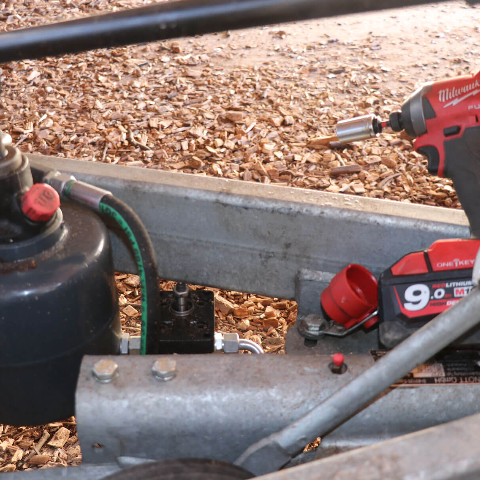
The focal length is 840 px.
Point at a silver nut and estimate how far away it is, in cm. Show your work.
Pixel: (58, 181)
Edges: (45, 175), (67, 184)
Size in the image = sqrt((67 - 45)^2 + (184 - 175)^2) = 24 px
Actual size: about 2.0 cm
Depth = focal length * actual size / size in the image = 840 * 2.0 / 24 = 70.0 cm
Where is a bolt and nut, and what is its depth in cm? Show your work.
Pixel: (312, 325)
Edges: (299, 328), (327, 323)
Size in the image = sqrt((327 - 299)^2 + (328 - 323)^2) = 28 px
Actual size: about 2.6 cm
Depth = focal length * actual size / size in the image = 840 * 2.6 / 28 = 78.0 cm
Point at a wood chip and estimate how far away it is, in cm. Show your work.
Pixel: (344, 170)
Edges: (329, 171), (361, 168)
Size in the image = sqrt((361 - 329)^2 + (171 - 168)^2) = 32 px
Actual size: about 4.5 cm
Depth = focal length * actual size / size in the image = 840 * 4.5 / 32 = 118.1 cm
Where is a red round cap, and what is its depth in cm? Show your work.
Pixel: (40, 202)
Edges: (28, 217), (52, 188)
Size in the image = sqrt((52 - 28)^2 + (217 - 188)^2) = 38 px
Actual size: about 2.9 cm
Depth = focal length * actual size / size in the image = 840 * 2.9 / 38 = 64.1 cm
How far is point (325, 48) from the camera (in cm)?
163.6
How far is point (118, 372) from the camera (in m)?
0.622
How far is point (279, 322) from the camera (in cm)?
98.8
